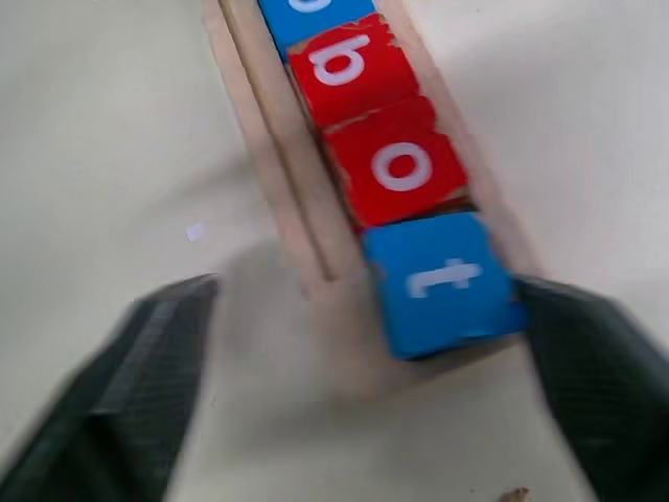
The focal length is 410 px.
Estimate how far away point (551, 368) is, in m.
0.080
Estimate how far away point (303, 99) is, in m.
0.117
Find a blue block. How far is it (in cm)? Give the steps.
Location: (444, 287)
Edge pixels: (428, 218), (460, 345)
Size in the image = sqrt((460 - 428)**2 + (345 - 218)**2) = 131 px
True size ~ 3.0 cm
Distance = focal length * true size / size in the image = 410 * 3.0 / 131 = 9.4 cm
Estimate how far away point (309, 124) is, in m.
0.118
